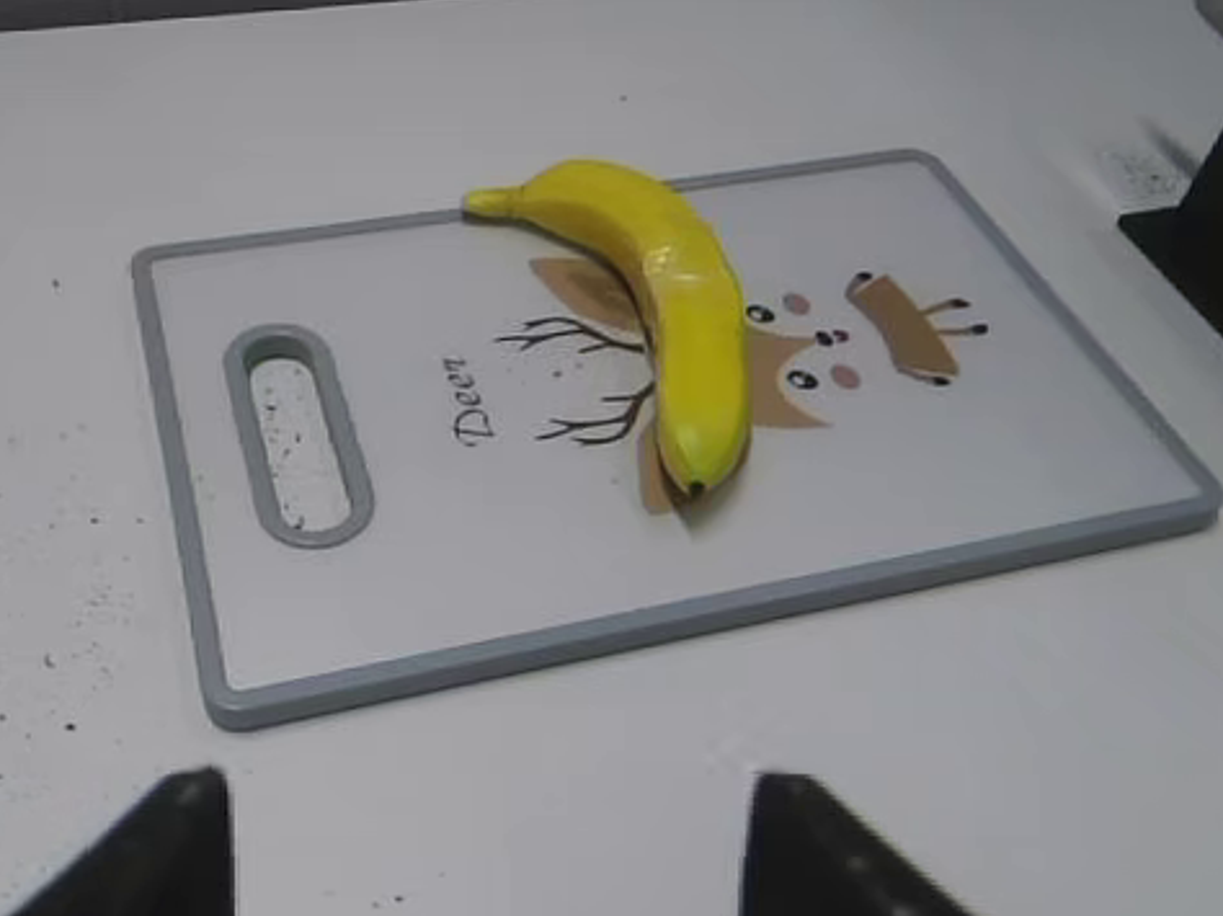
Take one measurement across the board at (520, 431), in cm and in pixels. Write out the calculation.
Physical size ≈ 37.0 cm
Edges: (170, 493), (1085, 332)
Size in the image = √((1085 - 170)² + (493 - 332)²) = 929 px
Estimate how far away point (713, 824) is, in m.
0.379
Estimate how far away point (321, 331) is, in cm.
50.0
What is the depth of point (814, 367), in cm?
50.0
